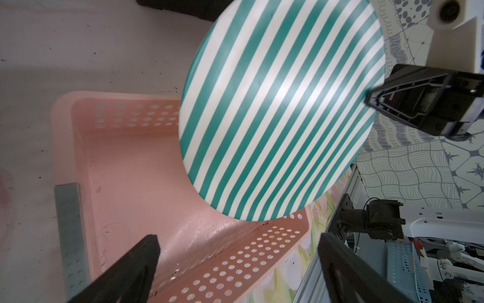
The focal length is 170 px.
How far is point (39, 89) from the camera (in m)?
0.174
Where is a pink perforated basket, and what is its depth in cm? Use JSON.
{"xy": [116, 145], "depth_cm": 20.4}
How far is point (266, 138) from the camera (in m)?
0.166
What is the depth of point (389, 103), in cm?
19.9
